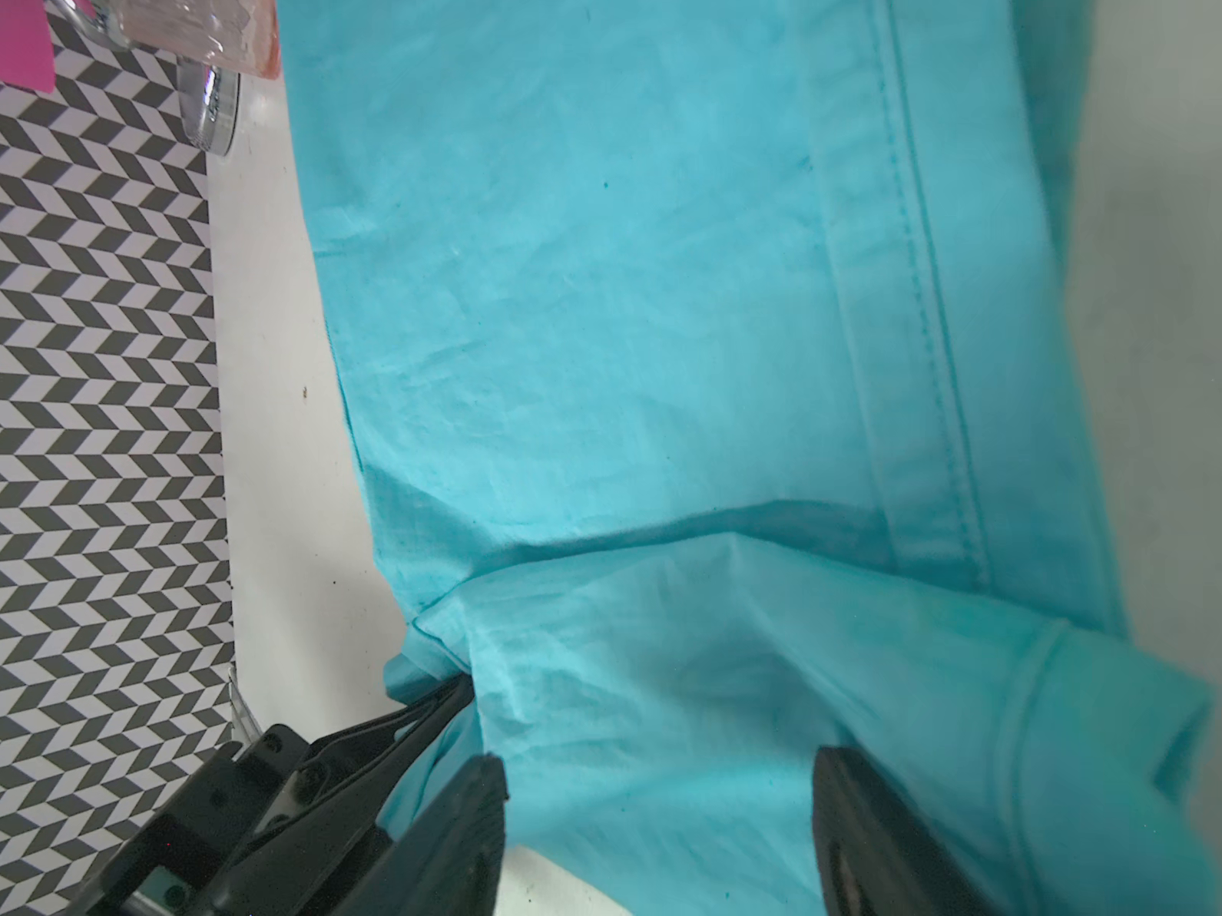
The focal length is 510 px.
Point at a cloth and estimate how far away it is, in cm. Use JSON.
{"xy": [683, 229], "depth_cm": 11.3}
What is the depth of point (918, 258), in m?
0.09
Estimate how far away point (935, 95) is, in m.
0.08
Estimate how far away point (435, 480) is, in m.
0.18
